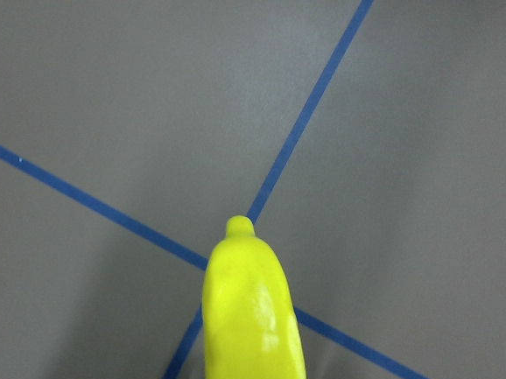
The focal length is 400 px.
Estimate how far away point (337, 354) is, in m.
0.34
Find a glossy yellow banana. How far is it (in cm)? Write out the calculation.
Pixel: (254, 356)
Endpoints: (204, 325), (294, 315)
Size in the image = √((294 − 204)² + (325 − 315)²) = 91 px
True size ≈ 3.3 cm
Distance from the camera = focal length × true size ÷ size in the image = 400 × 3.3 ÷ 91 = 14.5 cm
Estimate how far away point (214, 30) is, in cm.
38.3
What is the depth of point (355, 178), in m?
0.36
